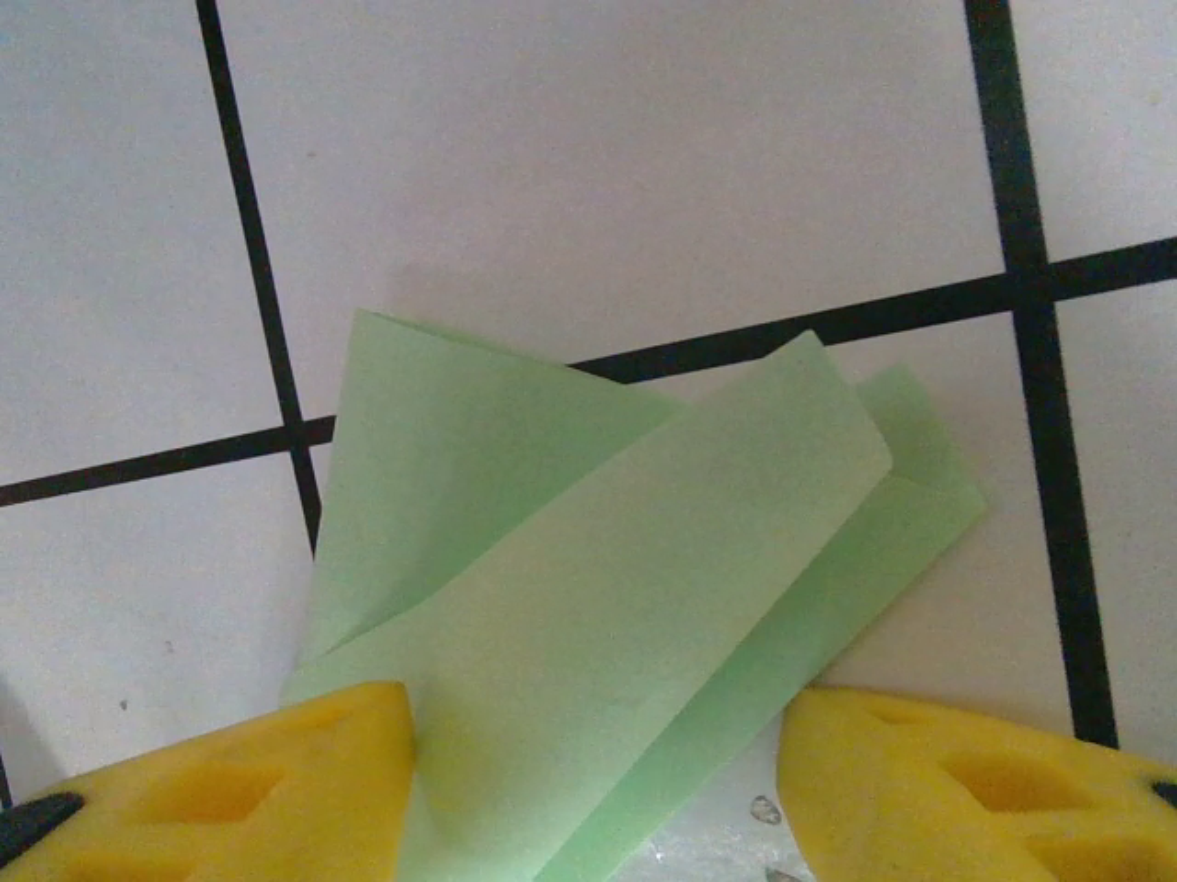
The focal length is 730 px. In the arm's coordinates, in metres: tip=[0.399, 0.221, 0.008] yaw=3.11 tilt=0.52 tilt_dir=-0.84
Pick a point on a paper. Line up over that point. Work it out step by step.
Paper: at (607, 607)
Spot straight below the gripper: (604, 716)
Gap right in the picture ≈ 0.002 m
Gap up in the picture ≈ 0.016 m
Picture right, in the arm's axes = (cos(yaw), sin(yaw)) = (cos(3.11), sin(3.11)) = (-1.000, 0.032)
Picture up, in the arm's axes = (-sin(yaw), cos(yaw)) = (-0.032, -1.000)
Move = gap right · picture right + gap up · picture up = 0.002 · (-1.000, 0.032) + 0.016 · (-0.032, -1.000) = (-0.003, -0.016) m
New position = tip + move = (0.399, 0.221) + (-0.003, -0.016) = (0.396, 0.205) m
Length of the move = √((-0.003)² + (-0.016)²) = 0.016 m
Lined up before moving (within 0.02 m)? 0.016 < 0.02, so yes
